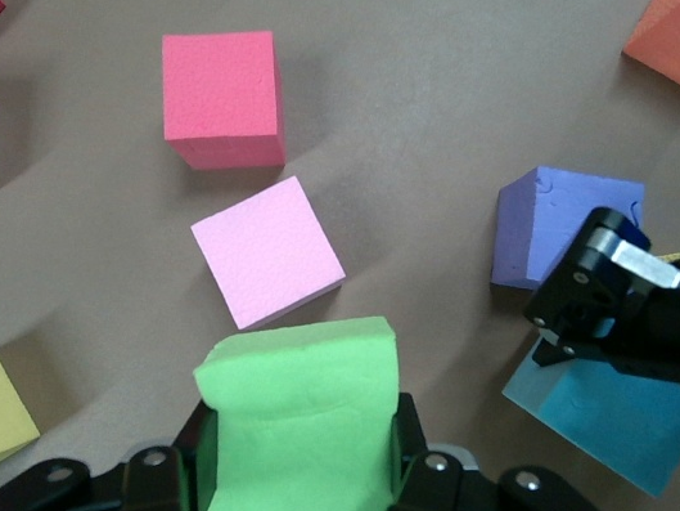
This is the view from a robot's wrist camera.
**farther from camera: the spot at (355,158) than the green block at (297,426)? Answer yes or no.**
Yes

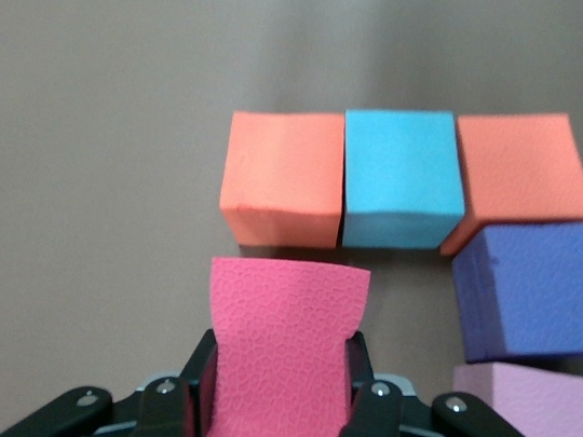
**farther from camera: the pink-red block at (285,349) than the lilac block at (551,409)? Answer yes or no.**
No

